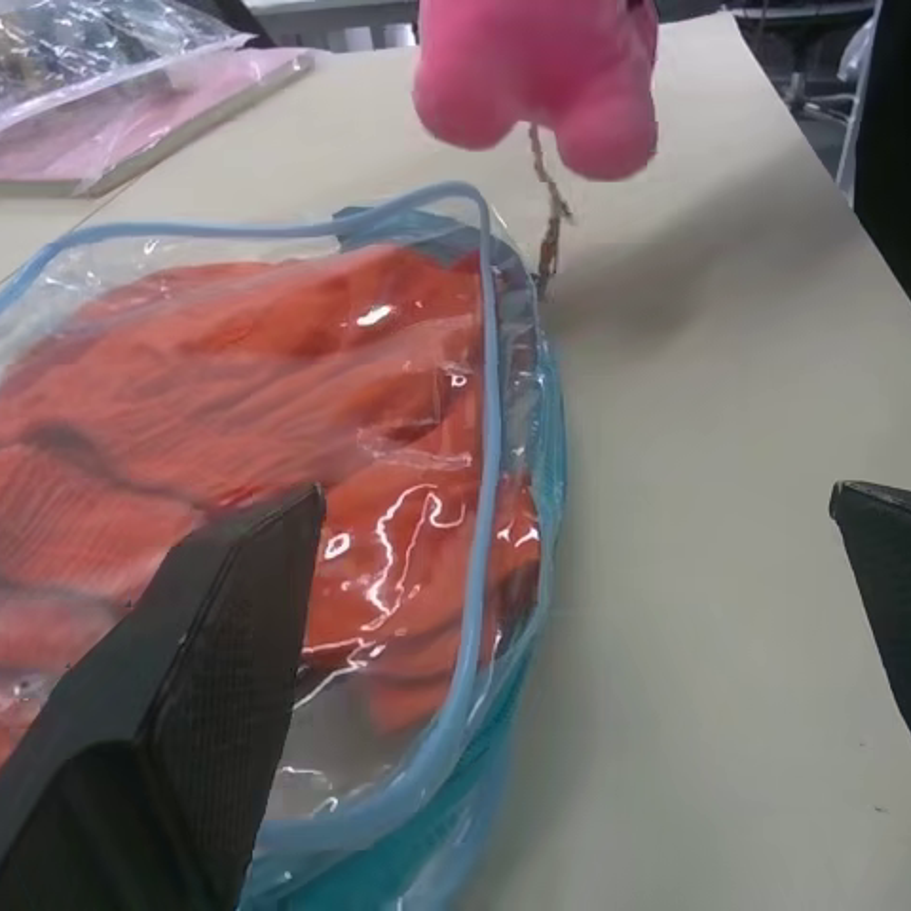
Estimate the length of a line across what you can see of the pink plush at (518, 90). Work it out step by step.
Actual size ≈ 6.5 cm
Endpoints: (414, 90), (650, 90)
Size in pixels = 650 - 414 = 236 px
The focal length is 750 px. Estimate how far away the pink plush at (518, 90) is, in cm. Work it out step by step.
Distance = focal length · actual size / size in pixels = 750 · 6.5 / 236 = 20.7 cm
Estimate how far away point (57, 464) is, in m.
0.176
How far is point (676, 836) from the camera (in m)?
0.130
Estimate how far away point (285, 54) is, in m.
0.591
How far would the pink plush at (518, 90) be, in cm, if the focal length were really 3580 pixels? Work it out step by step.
Distance = focal length · actual size / size in pixels = 3580 · 6.5 / 236 = 98.6 cm
